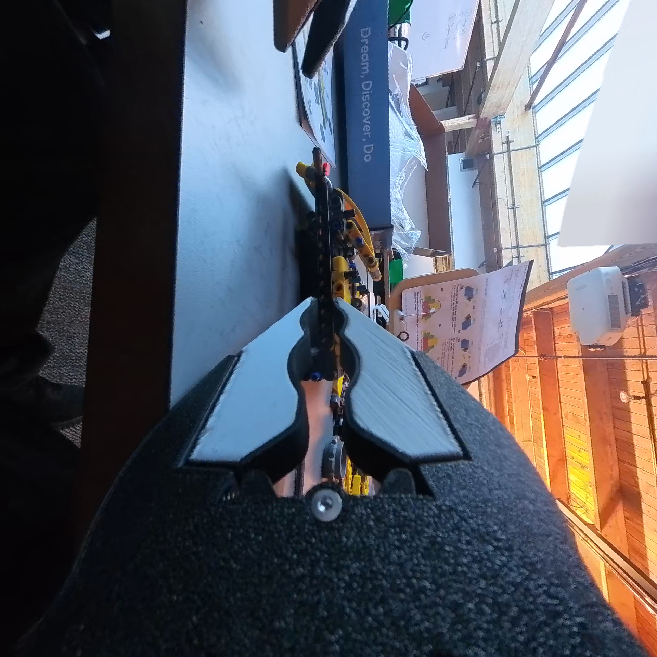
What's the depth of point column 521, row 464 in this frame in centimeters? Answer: 6.3 cm.
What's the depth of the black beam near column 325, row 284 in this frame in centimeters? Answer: 15.5 cm.
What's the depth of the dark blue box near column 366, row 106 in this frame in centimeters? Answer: 34.2 cm.
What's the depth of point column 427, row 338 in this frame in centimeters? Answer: 64.3 cm.
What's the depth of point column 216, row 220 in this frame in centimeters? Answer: 10.3 cm.
